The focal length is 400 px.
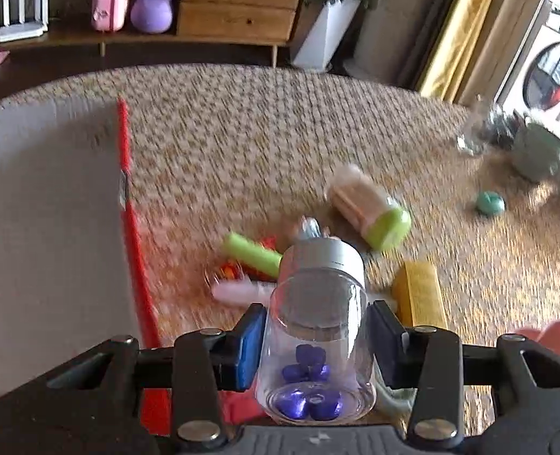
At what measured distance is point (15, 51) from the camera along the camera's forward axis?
4.995 ft

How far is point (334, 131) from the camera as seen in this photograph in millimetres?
521

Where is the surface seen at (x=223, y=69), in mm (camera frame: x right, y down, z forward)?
(-92, -245, 592)

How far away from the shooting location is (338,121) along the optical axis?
54.3cm

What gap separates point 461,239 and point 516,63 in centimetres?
169.2

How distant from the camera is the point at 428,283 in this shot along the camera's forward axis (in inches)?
12.34

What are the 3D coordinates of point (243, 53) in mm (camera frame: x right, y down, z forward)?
(-189, -845, 1844)

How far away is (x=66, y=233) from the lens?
1.019 ft

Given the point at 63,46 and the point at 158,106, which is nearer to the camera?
the point at 158,106

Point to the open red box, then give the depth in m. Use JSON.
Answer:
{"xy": [128, 234], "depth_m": 0.194}

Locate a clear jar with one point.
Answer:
(317, 336)

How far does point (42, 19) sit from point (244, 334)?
1.834m

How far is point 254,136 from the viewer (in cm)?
47.3

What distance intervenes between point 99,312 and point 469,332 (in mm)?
304

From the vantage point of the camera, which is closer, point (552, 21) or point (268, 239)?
point (268, 239)

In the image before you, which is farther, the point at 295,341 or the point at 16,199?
the point at 16,199

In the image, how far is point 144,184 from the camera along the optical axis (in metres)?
0.376

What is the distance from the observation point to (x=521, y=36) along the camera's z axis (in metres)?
1.458

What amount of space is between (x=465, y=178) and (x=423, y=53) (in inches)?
56.38
